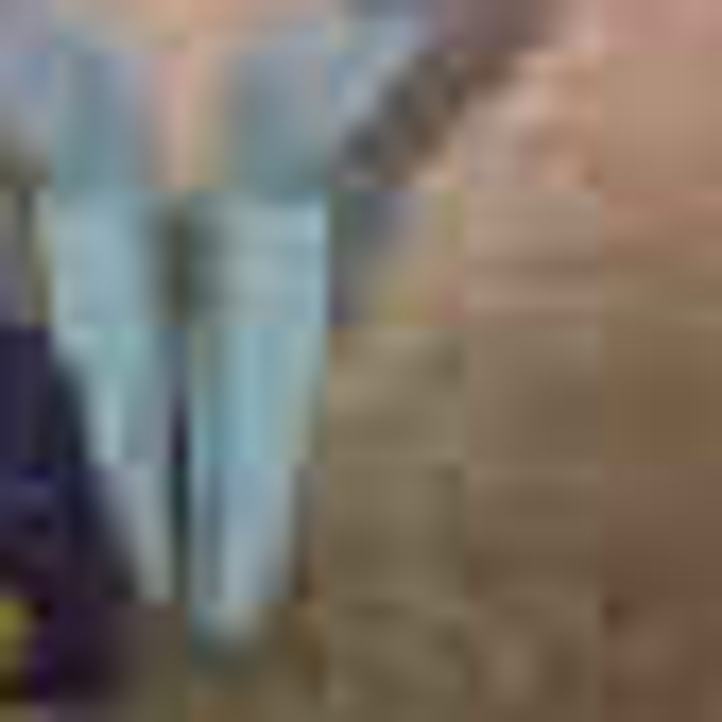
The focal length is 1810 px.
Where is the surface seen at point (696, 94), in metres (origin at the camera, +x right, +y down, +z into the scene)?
(0.045, -0.036, 0.251)

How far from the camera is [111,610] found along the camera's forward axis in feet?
0.598

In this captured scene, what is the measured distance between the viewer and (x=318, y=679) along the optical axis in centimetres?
19.5

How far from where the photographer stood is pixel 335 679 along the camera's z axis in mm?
195

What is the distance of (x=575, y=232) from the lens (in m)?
0.235

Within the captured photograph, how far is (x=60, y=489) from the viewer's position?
18.4 cm

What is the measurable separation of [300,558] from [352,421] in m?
0.020

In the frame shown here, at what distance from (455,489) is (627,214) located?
0.049 m

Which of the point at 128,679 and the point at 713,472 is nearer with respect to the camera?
the point at 128,679

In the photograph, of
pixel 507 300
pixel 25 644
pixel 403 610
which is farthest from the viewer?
pixel 507 300

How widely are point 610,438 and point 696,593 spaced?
2.2 centimetres

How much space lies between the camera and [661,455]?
21.5 centimetres

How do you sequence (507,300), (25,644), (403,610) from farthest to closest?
(507,300) → (403,610) → (25,644)

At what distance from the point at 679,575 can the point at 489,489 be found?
23 millimetres

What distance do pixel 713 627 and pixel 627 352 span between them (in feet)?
0.126

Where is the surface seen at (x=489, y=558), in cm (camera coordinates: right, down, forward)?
(1.5, 2.3, 20.5)

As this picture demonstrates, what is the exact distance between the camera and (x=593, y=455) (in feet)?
0.705

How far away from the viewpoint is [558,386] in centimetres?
22.1

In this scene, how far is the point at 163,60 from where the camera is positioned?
24.8 cm

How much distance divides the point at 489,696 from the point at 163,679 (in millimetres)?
35

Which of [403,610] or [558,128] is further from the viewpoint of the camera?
[558,128]

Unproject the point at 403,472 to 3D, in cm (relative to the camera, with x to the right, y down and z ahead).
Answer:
(0.5, 1.3, 21.1)

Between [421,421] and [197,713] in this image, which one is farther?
[421,421]
